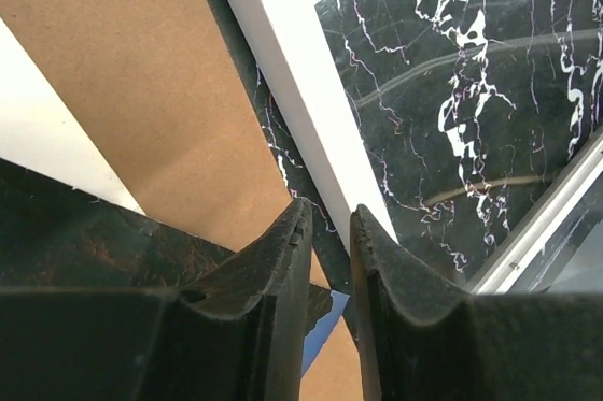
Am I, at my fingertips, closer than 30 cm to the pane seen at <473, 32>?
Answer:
Yes.
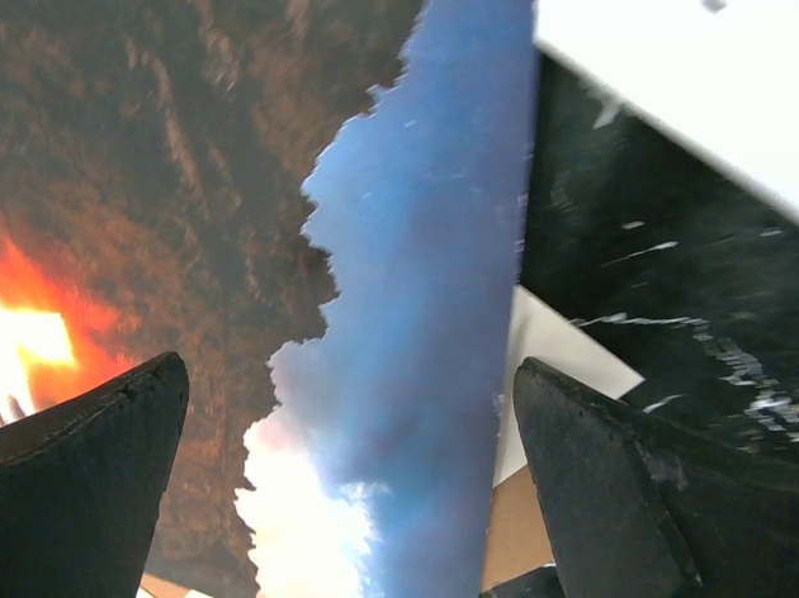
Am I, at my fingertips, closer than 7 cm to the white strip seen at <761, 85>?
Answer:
No.
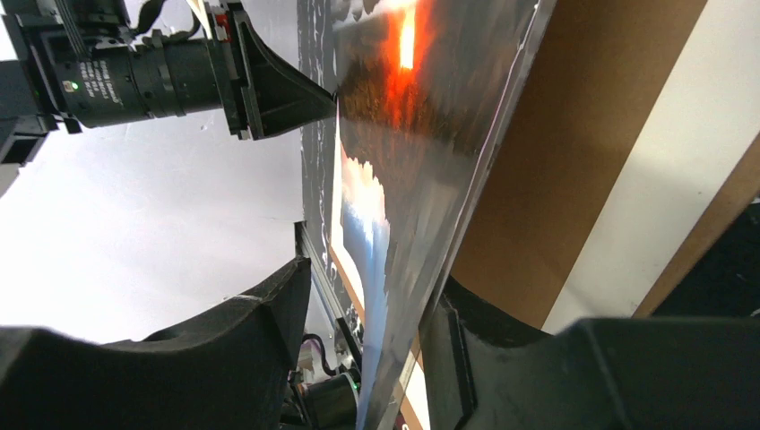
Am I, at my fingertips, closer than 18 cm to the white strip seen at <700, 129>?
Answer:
Yes.
